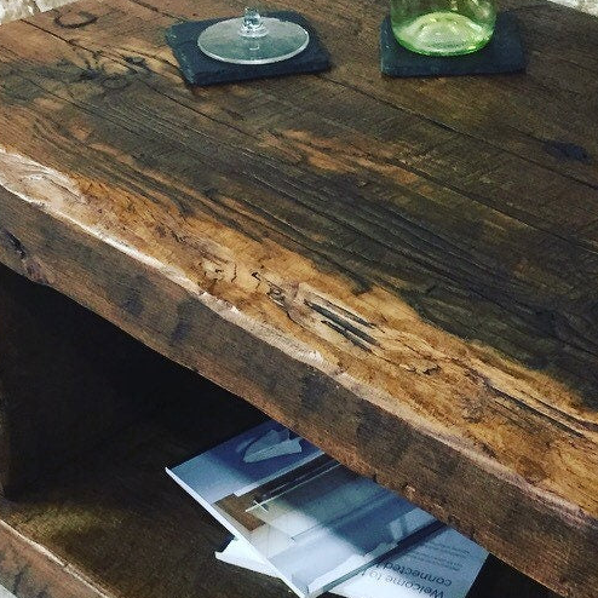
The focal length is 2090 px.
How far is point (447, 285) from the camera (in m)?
1.09
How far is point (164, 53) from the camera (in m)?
1.31
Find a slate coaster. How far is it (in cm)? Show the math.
Position in the image: (237, 72)
Opposite edges: (174, 55), (328, 55)
Span in the image = 328 - 174 = 154 px
Actual span ≈ 9.5 cm
Distance = focal length · actual span / span in the image = 2090 · 9.5 / 154 = 128.9 cm
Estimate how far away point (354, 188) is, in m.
1.17
